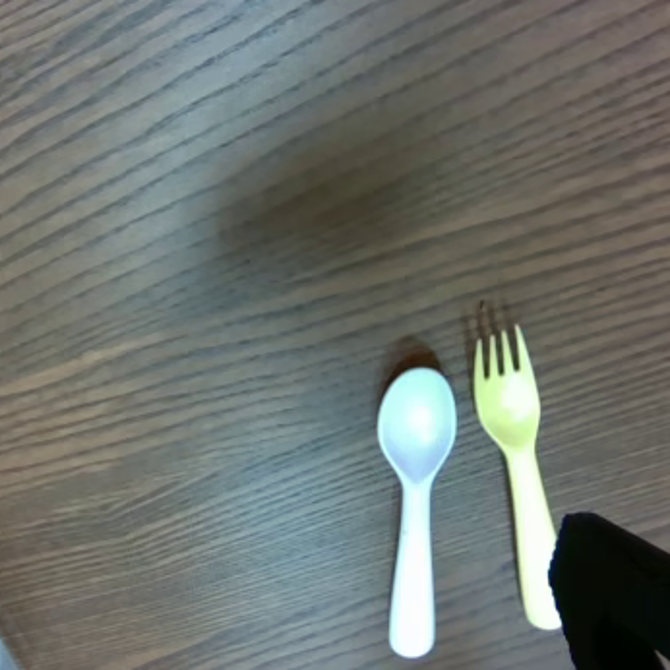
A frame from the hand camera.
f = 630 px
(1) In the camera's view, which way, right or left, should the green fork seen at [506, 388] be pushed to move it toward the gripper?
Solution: left
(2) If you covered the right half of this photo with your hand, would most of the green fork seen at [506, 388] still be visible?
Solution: no
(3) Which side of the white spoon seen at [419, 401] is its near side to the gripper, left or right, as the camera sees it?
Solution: left
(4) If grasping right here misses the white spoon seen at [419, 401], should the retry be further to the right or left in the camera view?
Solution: right
